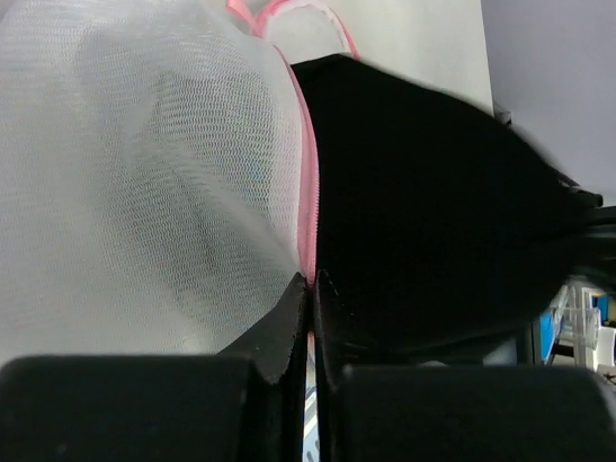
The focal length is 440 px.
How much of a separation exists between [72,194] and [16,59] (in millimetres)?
56

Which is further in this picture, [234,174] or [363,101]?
[363,101]

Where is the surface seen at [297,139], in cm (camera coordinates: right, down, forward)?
(-0.3, -3.1, 14.7)

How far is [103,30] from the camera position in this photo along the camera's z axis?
168mm

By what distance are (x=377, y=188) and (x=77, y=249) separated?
0.391ft

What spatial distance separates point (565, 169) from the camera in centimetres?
71.1

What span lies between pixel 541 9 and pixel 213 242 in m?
0.674

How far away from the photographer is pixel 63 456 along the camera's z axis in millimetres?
31

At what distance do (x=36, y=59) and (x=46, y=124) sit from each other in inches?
0.99

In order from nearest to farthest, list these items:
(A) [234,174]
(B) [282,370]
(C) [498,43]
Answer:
(B) [282,370] < (A) [234,174] < (C) [498,43]

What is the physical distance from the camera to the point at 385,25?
1.352ft

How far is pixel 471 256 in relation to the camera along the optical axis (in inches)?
6.70

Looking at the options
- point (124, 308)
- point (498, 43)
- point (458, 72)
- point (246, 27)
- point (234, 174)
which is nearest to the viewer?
point (234, 174)

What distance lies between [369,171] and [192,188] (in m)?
0.069

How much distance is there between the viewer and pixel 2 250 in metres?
0.168

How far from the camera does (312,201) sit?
0.483ft

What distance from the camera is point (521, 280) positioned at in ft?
0.548

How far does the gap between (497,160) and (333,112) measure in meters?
0.069

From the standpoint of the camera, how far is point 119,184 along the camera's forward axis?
16.5cm

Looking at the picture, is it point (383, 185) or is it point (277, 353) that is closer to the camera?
point (277, 353)

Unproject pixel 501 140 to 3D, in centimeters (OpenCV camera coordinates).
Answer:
(7.8, -3.6, 17.5)

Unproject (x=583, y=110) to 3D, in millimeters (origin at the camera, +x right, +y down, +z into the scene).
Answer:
(417, -181, 653)
